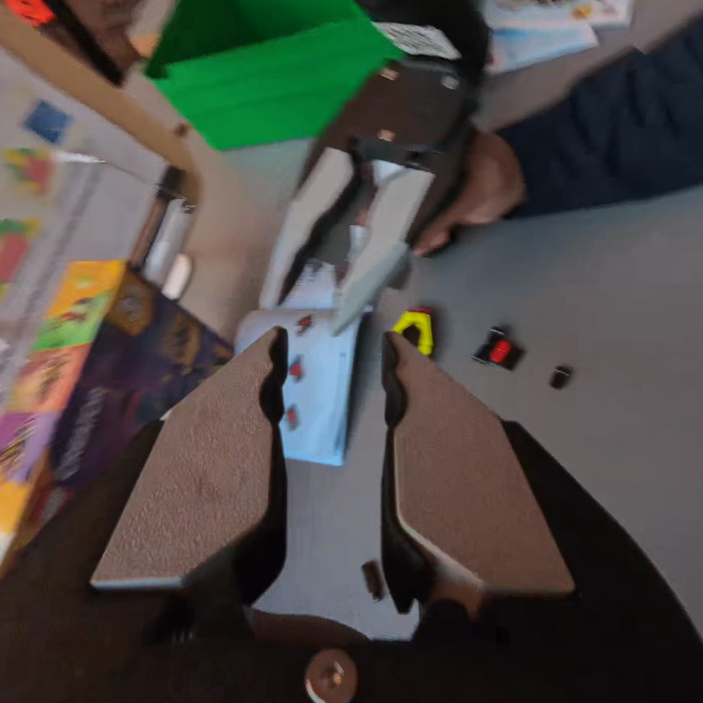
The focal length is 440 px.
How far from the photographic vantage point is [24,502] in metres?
0.20

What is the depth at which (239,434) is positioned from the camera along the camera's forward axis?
88mm

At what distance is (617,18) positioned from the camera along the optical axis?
1.325 ft

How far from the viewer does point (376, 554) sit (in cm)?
27.1

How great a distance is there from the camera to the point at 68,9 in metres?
1.94

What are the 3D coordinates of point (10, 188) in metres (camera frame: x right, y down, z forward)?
(-0.236, -0.110, 0.297)

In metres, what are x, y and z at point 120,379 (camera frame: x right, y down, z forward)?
(-0.135, 0.018, 0.247)

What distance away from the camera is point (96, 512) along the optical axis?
2.78 inches

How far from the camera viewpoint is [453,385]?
0.349ft

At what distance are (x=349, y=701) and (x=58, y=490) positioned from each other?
22.4 cm

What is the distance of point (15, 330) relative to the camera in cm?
28.4

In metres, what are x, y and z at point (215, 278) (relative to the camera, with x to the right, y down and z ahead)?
(-0.135, -0.069, 0.425)

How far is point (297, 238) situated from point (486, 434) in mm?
204

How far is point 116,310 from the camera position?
245 millimetres
